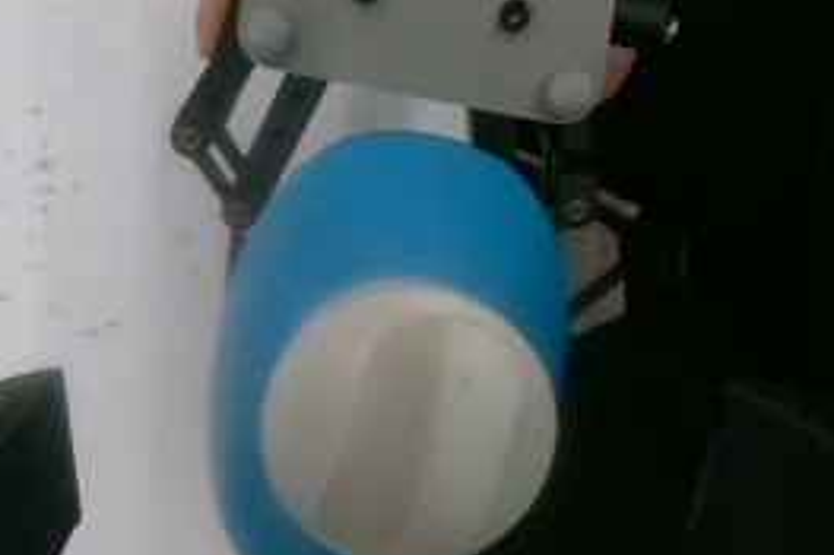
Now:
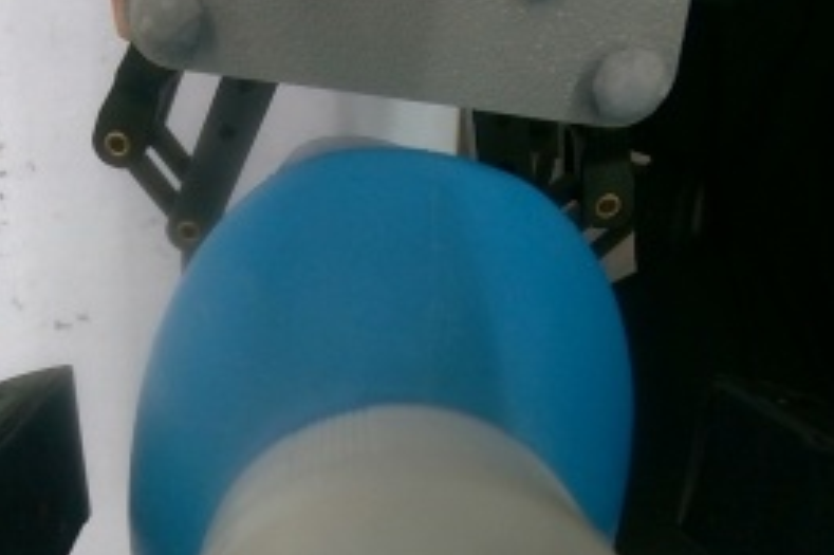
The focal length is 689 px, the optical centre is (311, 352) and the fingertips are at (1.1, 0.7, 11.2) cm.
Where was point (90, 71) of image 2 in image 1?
[136, 100]
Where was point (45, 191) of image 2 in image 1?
[88, 207]
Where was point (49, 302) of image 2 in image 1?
[82, 310]
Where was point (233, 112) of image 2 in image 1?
[283, 119]
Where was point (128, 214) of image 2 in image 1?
[163, 231]
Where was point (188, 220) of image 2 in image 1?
[239, 204]
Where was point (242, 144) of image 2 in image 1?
[288, 145]
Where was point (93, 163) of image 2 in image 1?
[134, 183]
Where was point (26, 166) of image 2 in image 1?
[72, 183]
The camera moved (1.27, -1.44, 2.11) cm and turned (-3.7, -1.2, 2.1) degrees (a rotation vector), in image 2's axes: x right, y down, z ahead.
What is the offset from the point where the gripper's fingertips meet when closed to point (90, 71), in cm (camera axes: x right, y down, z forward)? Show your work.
In image 1: (136, 100)
Lens distortion: small
Without the rotation = (136, 100) rotated by (3.7, 1.2, -2.1) degrees = (137, 56)
Shift in x = 137 - 90 = 47 px
Pixels from centre = 137 - 311 = -174 px
Depth = (focal length * move right - pixels from centre * move ahead) / shift = (689 * 1.27 - (-174) * 2.11) / 47 = (875.03 - (-367.14)) / 47 = 1242.17 / 47 = 26.4 cm
Right of the camera = (x - centre x) * depth / focal length = (90 - 311) * 26.4 / 689 = -8.5 cm
Down from the camera = (y - centre y) * depth / focal length = (71 - 352) * 26.4 / 689 = -10.8 cm
Offset = (right, down, depth) - fingertips = (-8.5, -10.8, 26.4) - (1.1, 0.7, 11.2) = (-9.6, -11.5, 15.2) cm
Would the fingertips close on that exact spot? no
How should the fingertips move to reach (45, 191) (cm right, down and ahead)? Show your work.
In image 1: (88, 207)
Lens distortion: small
Without the rotation = (88, 207) rotated by (3.7, 1.2, -2.1) degrees = (95, 169)
Shift in x = 95 - 45 = 50 px
Pixels from centre = 95 - 311 = -216 px
Depth = (focal length * move right - pixels from centre * move ahead) / shift = (689 * 1.27 - (-216) * 2.11) / 50 = (875.03 - (-455.76)) / 50 = 1330.79 / 50 = 26.6 cm
Right of the camera = (x - centre x) * depth / focal length = (45 - 311) * 26.6 / 689 = -10.3 cm
Down from the camera = (y - centre y) * depth / focal length = (191 - 352) * 26.6 / 689 = -6.2 cm
Offset = (right, down, depth) - fingertips = (-10.3, -6.2, 26.6) - (1.1, 0.7, 11.2) = (-11.4, -6.9, 15.4) cm
Would the fingertips close on that exact spot? no
